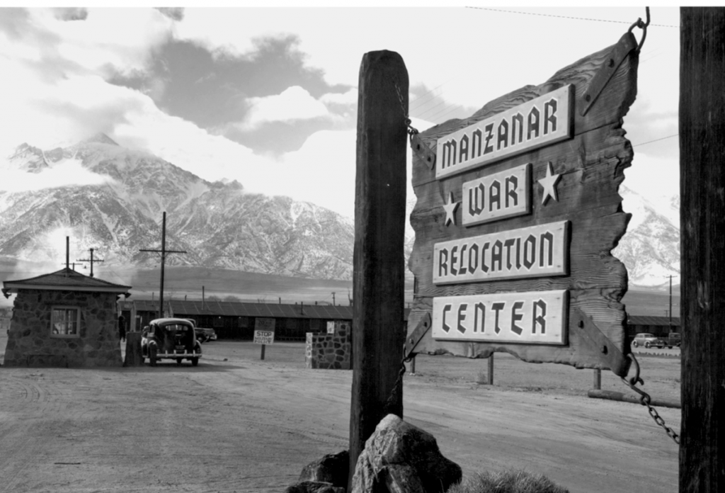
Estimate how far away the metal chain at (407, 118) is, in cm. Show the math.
Edges: (393, 82), (416, 135)
True size: about 36.7 cm
Size in the image = sqrt((416 - 393)^2 + (135 - 82)^2) = 58 px
Focal length: about 700 px
Depth = focal length * true size / size in the image = 700 * 36.7 / 58 = 442.9 cm
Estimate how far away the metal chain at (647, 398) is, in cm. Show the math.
Edges: (627, 354), (678, 445)
True size: about 42.2 cm
Size in the image = sqrt((678 - 627)^2 + (445 - 354)^2) = 104 px
Depth = focal length * true size / size in the image = 700 * 42.2 / 104 = 284.0 cm
